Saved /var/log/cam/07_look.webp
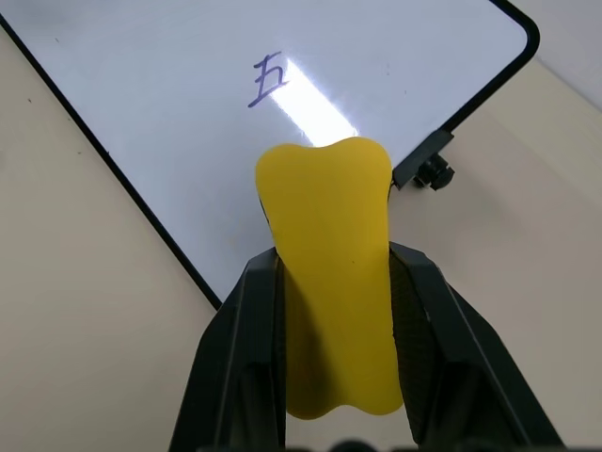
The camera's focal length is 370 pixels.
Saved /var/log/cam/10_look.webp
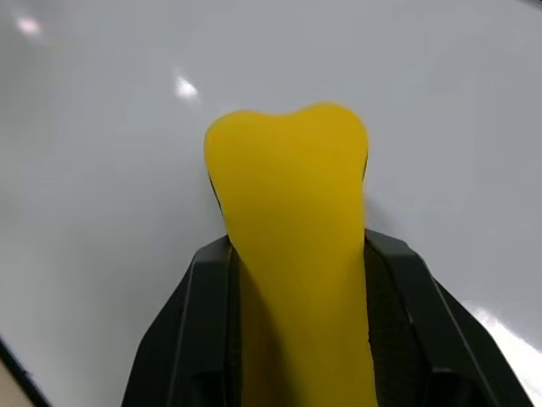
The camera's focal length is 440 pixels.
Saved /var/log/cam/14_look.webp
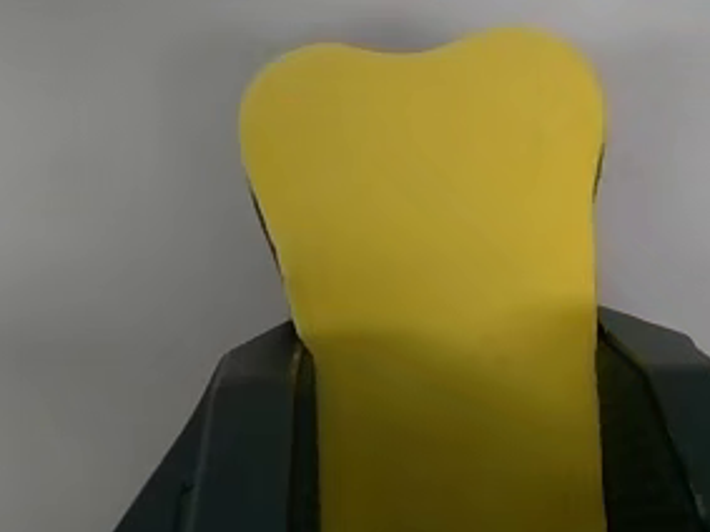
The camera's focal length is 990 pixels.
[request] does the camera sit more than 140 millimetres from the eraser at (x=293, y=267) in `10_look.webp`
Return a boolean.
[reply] false
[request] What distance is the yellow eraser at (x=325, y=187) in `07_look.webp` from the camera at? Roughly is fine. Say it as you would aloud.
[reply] ninety-one millimetres
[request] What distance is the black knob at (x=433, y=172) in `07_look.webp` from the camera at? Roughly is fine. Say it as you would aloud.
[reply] one hundred seventy-three millimetres
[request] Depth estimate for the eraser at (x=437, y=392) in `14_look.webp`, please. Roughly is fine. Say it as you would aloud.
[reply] eighty-seven millimetres
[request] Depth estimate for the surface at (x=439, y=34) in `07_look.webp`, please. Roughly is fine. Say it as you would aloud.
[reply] one hundred seventy-eight millimetres
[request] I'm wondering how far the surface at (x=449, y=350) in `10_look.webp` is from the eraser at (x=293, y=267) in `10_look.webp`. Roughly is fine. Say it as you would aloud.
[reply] thirty-four millimetres
